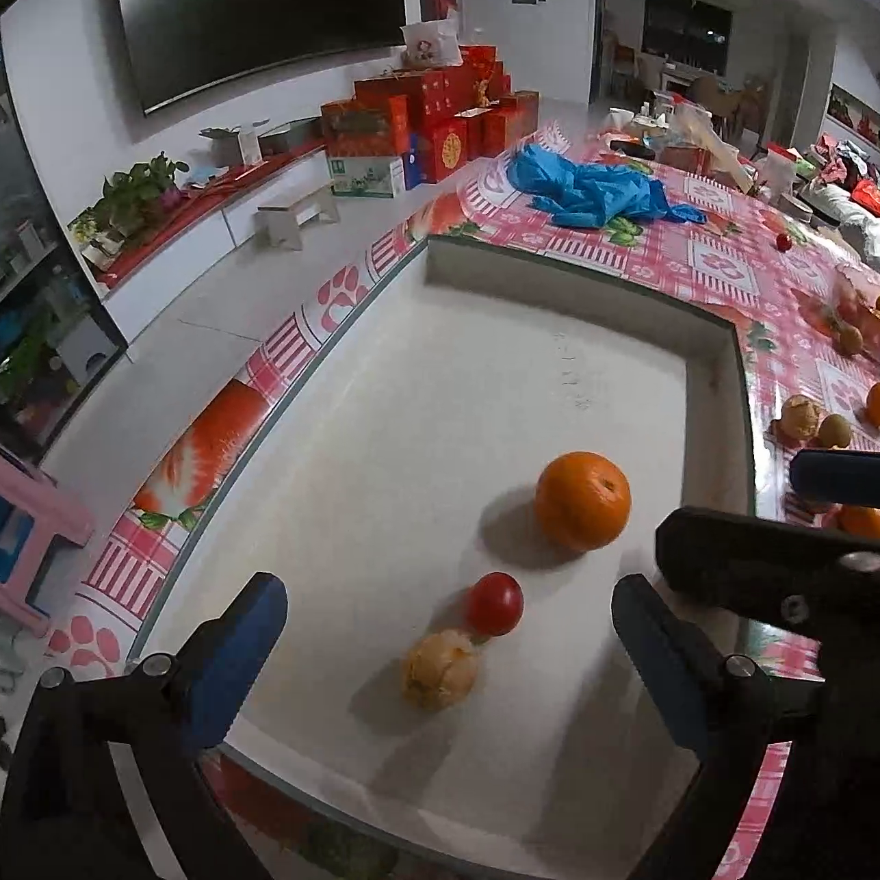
- Imagine someone sliding the white tray at pixel (384, 492) over to the blue cloth at pixel (582, 196). Right or left, in the image?
= right
- To put the white tray at pixel (384, 492) at the blue cloth at pixel (582, 196), which way in the frame must it move? Answer with up or down.
= up
- Image-space vertical direction needed to move the blue cloth at pixel (582, 196) onto the red tomato at pixel (495, 603): up or down?
= down
- If someone dragged the blue cloth at pixel (582, 196) to the red tomato at pixel (495, 603), would that drag bring the object closer to the camera or farther from it?
= closer
